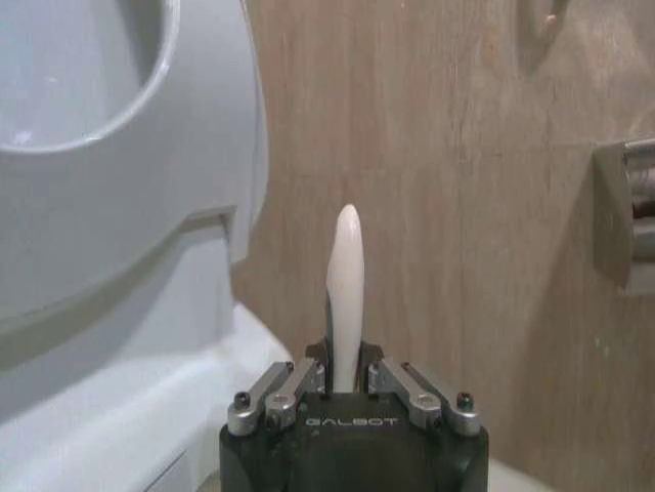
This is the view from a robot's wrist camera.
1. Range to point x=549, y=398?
I'd say 483 millimetres.
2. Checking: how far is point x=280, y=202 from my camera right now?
Maybe 618 millimetres.
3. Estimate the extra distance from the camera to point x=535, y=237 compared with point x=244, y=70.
Close to 194 millimetres.
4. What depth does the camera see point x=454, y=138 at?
Its depth is about 498 millimetres.
